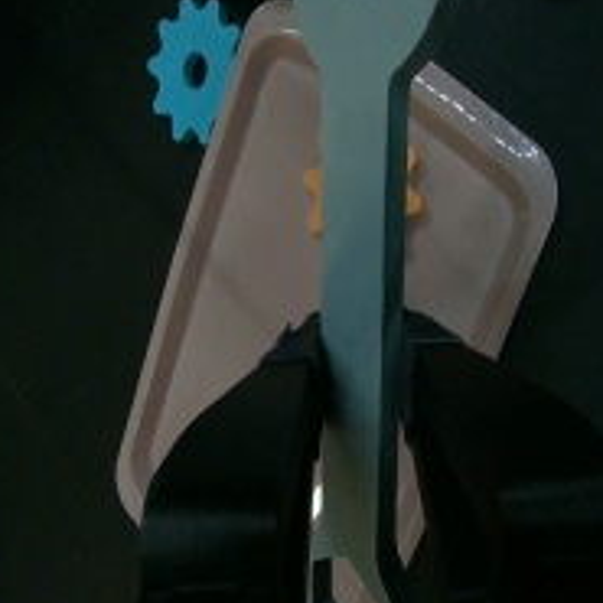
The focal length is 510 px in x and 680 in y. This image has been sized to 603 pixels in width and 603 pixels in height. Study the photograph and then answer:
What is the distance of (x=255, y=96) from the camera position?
0.237m

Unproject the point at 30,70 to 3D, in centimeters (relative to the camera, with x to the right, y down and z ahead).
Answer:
(-15.1, -9.7, 28.8)

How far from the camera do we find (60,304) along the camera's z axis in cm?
29.6

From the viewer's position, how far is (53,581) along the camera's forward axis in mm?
316

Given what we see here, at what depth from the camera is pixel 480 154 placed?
0.662 ft

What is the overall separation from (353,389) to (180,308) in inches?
6.35

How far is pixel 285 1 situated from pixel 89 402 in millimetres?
193

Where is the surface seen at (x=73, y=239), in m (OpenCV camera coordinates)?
(-0.125, -0.026, 0.288)

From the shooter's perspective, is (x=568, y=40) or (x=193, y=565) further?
(x=568, y=40)

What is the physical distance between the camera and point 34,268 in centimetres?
30.0

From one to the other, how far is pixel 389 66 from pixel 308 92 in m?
0.137

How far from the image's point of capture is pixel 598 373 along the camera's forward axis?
204 millimetres

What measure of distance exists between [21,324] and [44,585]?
0.118 meters

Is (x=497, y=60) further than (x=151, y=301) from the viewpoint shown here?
No

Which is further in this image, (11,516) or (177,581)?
(11,516)

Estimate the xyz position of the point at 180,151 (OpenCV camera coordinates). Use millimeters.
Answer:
(-60, -56, 257)

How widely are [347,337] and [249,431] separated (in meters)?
0.036

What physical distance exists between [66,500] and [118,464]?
0.052m

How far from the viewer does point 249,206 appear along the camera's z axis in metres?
0.246

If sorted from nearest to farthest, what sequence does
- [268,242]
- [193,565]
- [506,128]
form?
[193,565] < [506,128] < [268,242]

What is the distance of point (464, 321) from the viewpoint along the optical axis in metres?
0.216

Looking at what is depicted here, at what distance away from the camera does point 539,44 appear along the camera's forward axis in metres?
0.200

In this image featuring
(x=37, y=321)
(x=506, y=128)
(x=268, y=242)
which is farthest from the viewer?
(x=37, y=321)
